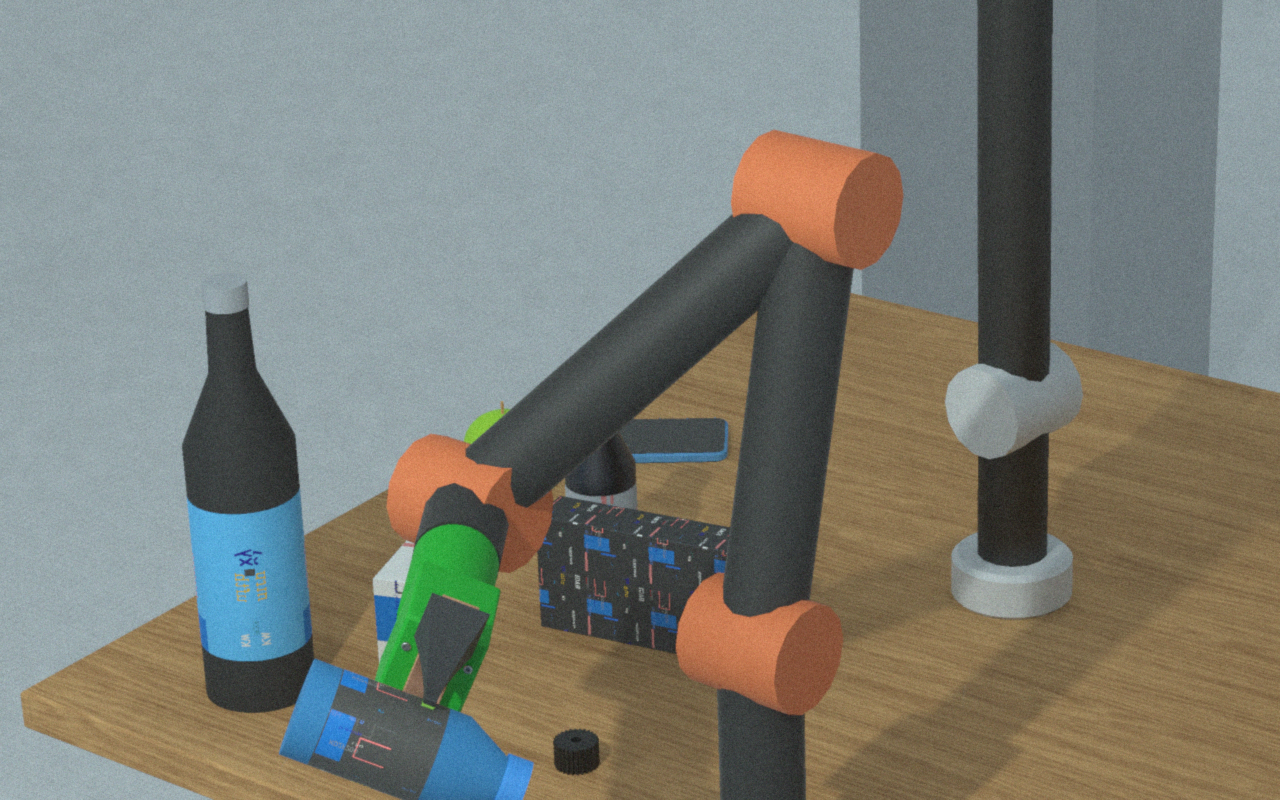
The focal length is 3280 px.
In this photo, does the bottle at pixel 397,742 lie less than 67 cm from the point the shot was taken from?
nope
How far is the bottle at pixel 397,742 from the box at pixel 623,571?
64 cm
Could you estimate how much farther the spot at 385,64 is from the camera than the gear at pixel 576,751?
394 cm
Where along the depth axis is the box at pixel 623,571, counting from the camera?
228 cm
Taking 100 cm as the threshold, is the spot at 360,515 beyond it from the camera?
yep
